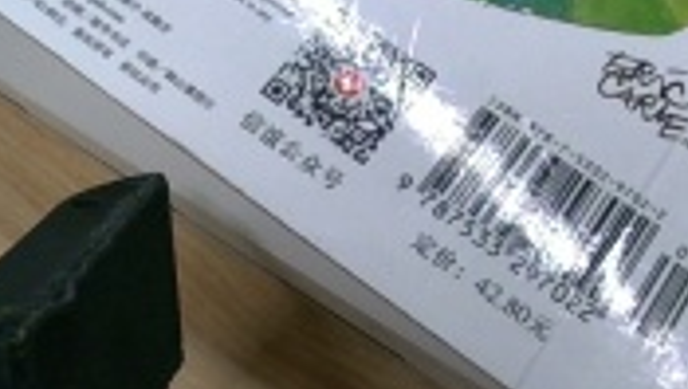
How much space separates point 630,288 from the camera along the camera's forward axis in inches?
3.23

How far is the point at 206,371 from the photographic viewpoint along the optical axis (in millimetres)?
113

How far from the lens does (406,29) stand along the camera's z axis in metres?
0.096

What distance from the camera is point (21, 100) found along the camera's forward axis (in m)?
0.140

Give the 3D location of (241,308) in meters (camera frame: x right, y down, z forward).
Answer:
(-0.013, 0.015, 0.117)

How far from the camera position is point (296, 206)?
91 mm

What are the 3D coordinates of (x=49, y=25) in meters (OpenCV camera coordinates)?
(-0.036, -0.021, 0.108)

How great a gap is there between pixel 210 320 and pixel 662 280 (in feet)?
0.199

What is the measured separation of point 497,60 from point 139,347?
0.156 feet

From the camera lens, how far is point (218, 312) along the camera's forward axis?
0.117m

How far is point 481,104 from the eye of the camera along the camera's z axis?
91mm

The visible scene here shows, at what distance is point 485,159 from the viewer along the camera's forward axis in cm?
8.9

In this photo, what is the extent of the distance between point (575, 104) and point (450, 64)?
0.014m

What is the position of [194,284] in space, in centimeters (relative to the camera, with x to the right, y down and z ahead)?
(-2.0, 1.2, 12.0)

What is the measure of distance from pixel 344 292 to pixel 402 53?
3.4 cm

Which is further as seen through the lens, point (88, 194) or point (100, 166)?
point (100, 166)

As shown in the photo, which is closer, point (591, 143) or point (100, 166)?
point (591, 143)

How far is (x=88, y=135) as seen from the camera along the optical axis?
0.133 meters

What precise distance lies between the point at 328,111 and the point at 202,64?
0.052 ft

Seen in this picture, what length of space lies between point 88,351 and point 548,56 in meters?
0.056

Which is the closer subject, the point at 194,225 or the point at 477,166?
the point at 477,166
